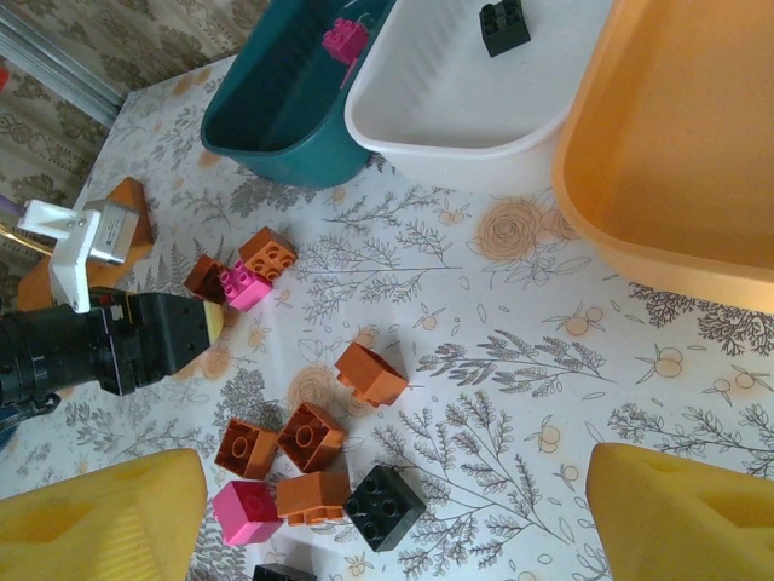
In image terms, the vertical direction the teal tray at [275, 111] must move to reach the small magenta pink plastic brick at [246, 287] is down.
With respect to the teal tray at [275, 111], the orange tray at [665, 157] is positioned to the right in the frame.
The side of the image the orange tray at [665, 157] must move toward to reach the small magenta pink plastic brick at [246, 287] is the left.
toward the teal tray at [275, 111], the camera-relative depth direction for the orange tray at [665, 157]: farther
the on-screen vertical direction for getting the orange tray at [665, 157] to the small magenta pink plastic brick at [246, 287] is down
